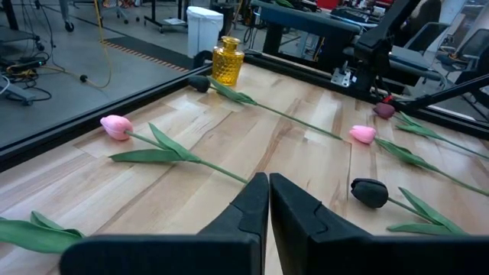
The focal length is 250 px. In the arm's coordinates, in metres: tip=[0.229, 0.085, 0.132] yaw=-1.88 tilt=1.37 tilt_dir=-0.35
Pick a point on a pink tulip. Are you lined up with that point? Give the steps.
Pink tulip: pixel (116, 123)
Where the gripper would land if lowered vertically: below the picture
Error right in the picture ≈ -0.168 m
Error up in the picture ≈ 0.210 m
Picture right, in the arm's axes = (cos(yaw), sin(yaw)) = (cos(-1.88), sin(-1.88)) = (-0.304, -0.953)
Picture up, in the arm's axes = (-sin(yaw), cos(yaw)) = (0.953, -0.304)
Move = error right · picture right + error up · picture up = -0.168 · (-0.304, -0.953) + 0.210 · (0.953, -0.304) = (0.251, 0.096) m
New position = tip + move = (0.229, 0.085) + (0.251, 0.096) = (0.480, 0.181) m
Length of the move = √(0.251² + 0.096²) = 0.269 m
Lined up (within 0.02 m)? 0.269 ≥ 0.02, so no
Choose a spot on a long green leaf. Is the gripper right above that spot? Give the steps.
Long green leaf: pixel (43, 240)
Where the gripper would land if lowered vertically: below the picture
Error right in the picture ≈ -0.157 m
Error up in the picture ≈ 0.045 m
Picture right, in the arm's axes = (cos(yaw), sin(yaw)) = (cos(-1.88), sin(-1.88)) = (-0.304, -0.953)
Picture up, in the arm's axes = (-sin(yaw), cos(yaw)) = (0.953, -0.304)
Move = error right · picture right + error up · picture up = -0.157 · (-0.304, -0.953) + 0.045 · (0.953, -0.304) = (0.091, 0.136) m
New position = tip + move = (0.229, 0.085) + (0.091, 0.136) = (0.320, 0.221) m
Length of the move = √(0.091² + 0.136²) = 0.164 m
Lined up (within 0.02 m)? 0.164 ≥ 0.02, so no
